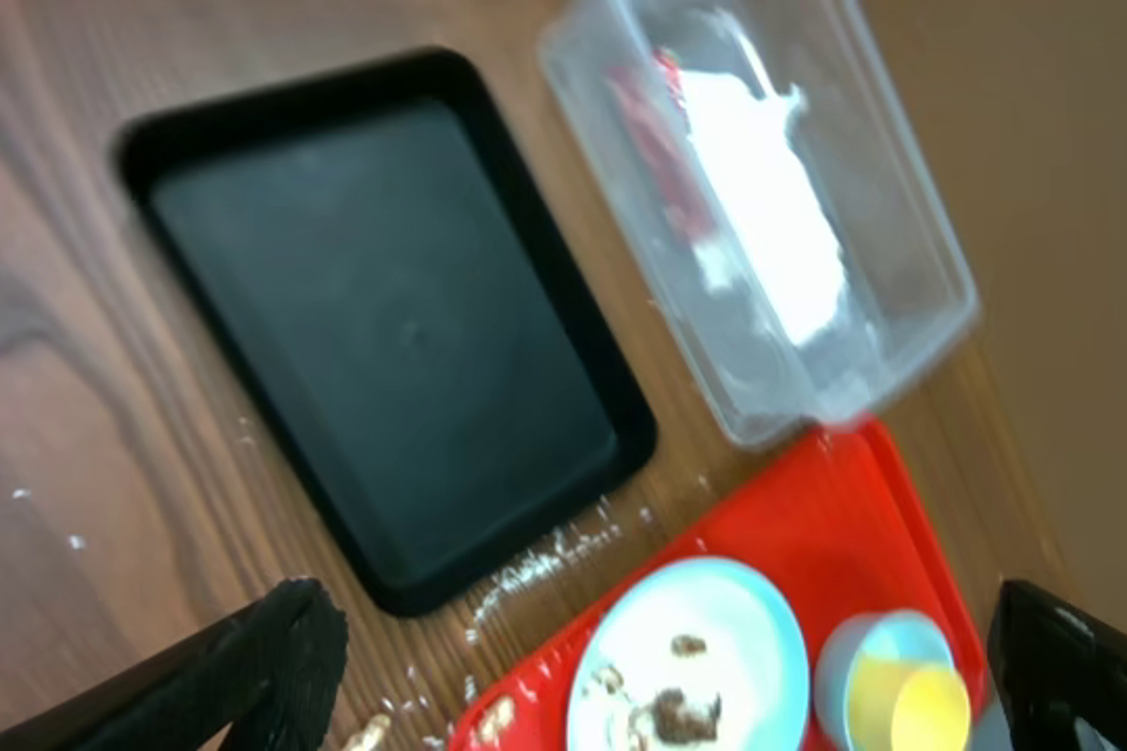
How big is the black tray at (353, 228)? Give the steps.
Physical span ≈ 28.0 cm
Opposite edges: (275, 88), (542, 531)
Span in pixels = sqrt((542 - 275)^2 + (531 - 88)^2) = 517 px
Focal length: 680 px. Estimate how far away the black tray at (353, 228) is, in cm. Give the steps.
Depth = focal length * physical span / span in pixels = 680 * 28.0 / 517 = 36.8 cm
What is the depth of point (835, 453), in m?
0.546
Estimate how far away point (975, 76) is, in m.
0.541
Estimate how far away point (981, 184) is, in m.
0.578
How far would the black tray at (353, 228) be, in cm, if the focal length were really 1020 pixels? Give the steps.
Depth = focal length * physical span / span in pixels = 1020 * 28.0 / 517 = 55.2 cm
